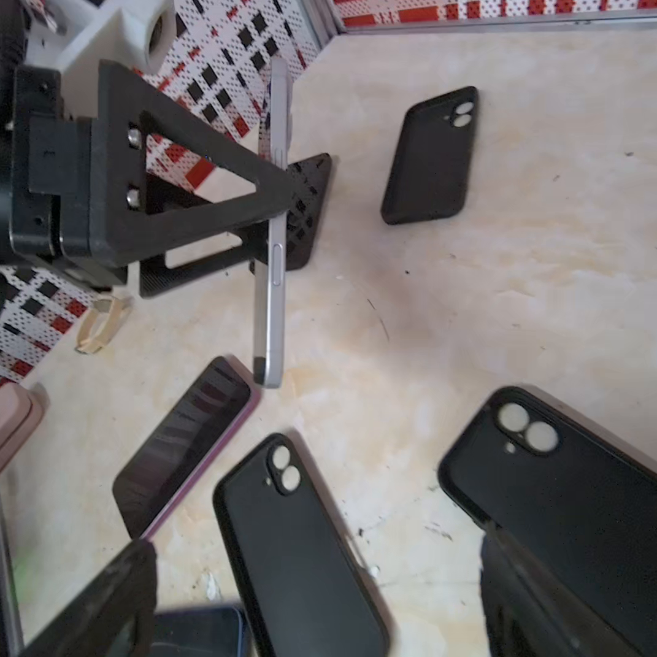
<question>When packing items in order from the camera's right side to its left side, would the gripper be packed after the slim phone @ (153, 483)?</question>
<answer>No.</answer>
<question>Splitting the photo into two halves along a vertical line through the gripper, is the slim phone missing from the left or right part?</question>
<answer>Right.</answer>
